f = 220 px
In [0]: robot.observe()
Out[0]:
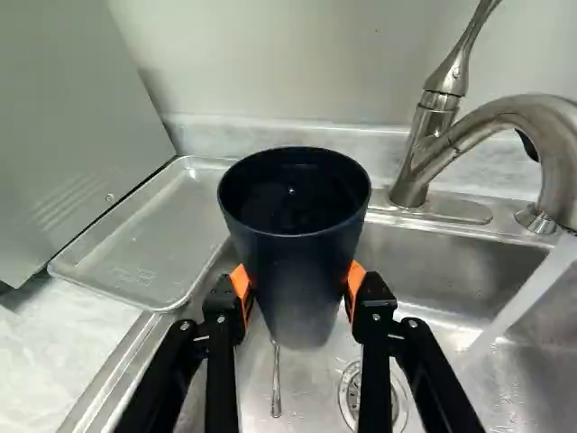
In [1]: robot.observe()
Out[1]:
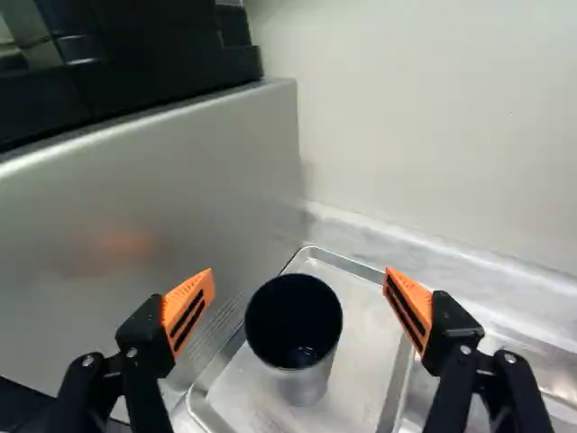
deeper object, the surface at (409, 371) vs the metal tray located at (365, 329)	the metal tray located at (365, 329)
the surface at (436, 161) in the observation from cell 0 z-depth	25.5 centimeters
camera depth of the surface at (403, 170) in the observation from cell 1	32.9 centimeters
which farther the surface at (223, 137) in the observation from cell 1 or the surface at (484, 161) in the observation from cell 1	the surface at (484, 161) in the observation from cell 1
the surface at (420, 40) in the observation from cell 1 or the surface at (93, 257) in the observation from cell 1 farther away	the surface at (420, 40) in the observation from cell 1
